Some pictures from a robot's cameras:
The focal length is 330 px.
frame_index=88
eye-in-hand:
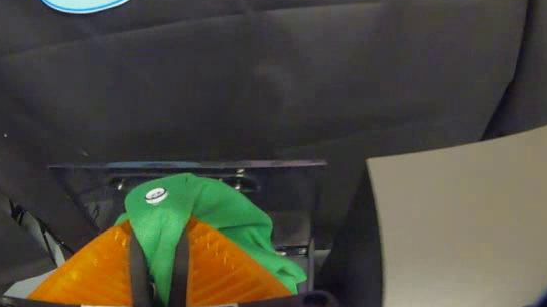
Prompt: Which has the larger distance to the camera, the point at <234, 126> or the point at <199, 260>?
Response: The point at <234, 126>.

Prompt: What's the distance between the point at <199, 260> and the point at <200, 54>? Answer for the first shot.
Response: Roughly 56.1 cm.

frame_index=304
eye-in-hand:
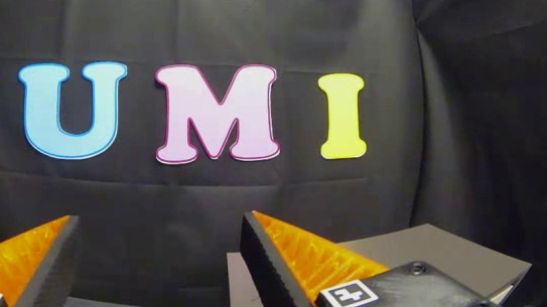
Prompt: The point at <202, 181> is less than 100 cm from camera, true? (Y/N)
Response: Y.

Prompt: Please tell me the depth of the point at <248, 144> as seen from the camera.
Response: Roughly 90.0 cm.

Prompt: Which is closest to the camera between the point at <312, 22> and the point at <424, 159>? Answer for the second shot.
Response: The point at <312, 22>.

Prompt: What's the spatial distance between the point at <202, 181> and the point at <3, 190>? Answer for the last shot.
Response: Roughly 56.7 cm.

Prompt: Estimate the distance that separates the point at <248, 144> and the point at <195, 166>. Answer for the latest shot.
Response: Roughly 15.7 cm.

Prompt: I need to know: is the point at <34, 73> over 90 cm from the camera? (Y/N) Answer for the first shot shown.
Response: N.

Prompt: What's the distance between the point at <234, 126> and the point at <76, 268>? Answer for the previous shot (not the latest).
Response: Roughly 64.5 cm.

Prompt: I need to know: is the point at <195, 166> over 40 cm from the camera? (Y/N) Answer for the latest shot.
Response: Y.

